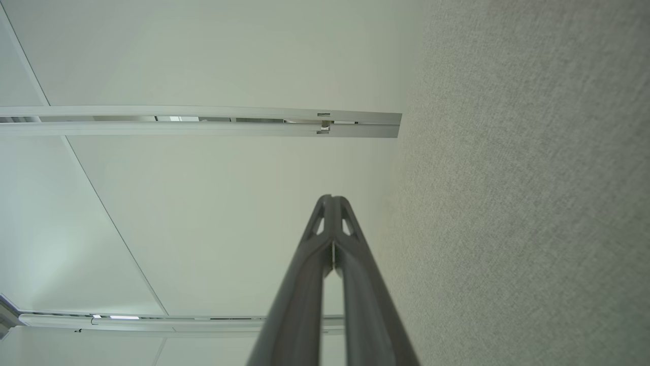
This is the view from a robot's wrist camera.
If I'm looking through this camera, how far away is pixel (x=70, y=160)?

About 69.5 cm

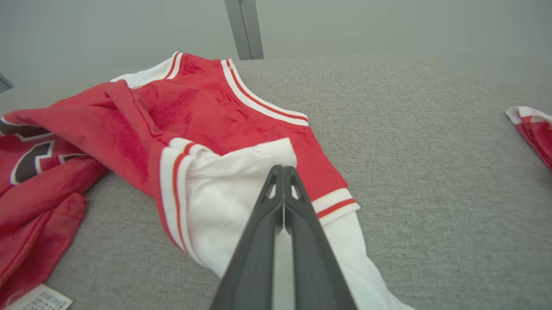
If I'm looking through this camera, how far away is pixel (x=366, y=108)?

About 20.9 cm

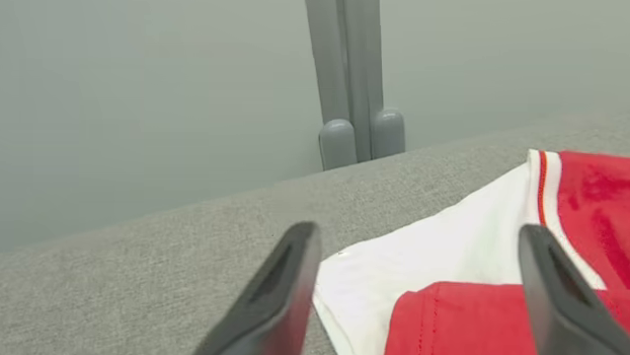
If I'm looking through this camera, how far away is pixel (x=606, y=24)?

About 58.5 cm

